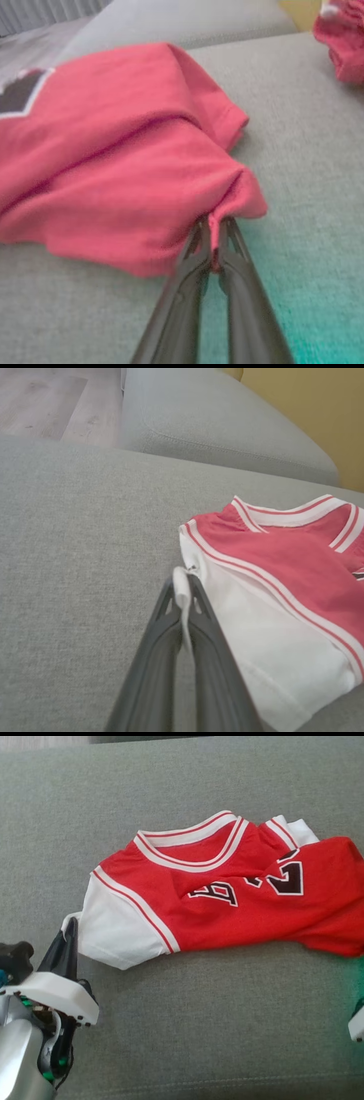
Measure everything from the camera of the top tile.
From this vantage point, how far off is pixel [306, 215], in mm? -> I'd say 113 mm.
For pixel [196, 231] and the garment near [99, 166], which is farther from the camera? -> Looks like the garment near [99, 166].
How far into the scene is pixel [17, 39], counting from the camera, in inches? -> It's about 120.9 in away.
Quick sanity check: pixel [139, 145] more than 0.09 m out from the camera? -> Yes.
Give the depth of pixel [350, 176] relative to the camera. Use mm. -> The depth is 122 mm.
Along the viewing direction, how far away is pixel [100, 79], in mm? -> The camera is 142 mm from pixel [100, 79].
